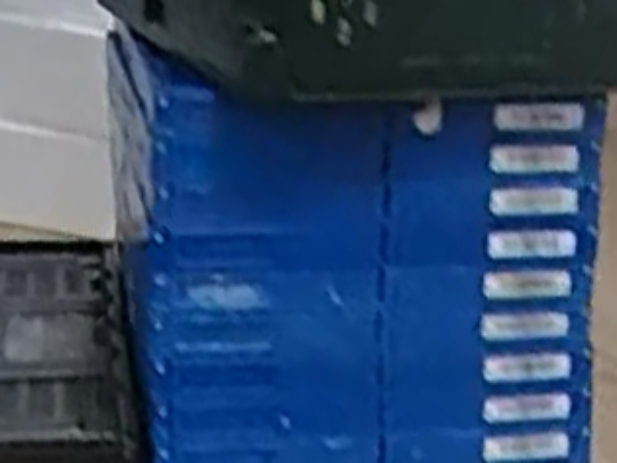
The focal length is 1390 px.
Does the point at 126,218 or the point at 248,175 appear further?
the point at 126,218

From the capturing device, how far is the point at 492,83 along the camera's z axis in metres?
1.15

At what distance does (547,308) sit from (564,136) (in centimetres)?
15.6

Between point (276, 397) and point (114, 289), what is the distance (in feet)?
1.39

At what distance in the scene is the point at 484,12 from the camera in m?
1.12

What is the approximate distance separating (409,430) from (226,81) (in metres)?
0.35

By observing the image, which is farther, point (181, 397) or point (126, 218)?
point (126, 218)

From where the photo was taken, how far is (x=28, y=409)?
4.333 ft

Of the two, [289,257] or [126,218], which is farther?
[126,218]

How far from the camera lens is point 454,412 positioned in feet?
4.07

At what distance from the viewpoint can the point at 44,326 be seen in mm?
1485

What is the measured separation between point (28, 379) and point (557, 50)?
1.976ft

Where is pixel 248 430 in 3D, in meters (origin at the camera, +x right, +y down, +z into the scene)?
(-0.051, 0.170, 1.208)

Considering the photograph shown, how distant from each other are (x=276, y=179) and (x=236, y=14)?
0.14 meters

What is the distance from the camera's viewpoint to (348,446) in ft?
4.06

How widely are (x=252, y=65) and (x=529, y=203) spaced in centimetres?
26.9

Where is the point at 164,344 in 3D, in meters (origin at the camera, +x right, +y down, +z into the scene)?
(-0.121, 0.095, 1.187)

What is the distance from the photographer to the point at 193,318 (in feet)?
3.85

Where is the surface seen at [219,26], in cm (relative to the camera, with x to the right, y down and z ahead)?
(-7.5, -17.1, 115.3)

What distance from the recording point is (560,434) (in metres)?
1.26

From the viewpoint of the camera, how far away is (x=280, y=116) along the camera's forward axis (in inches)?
44.34
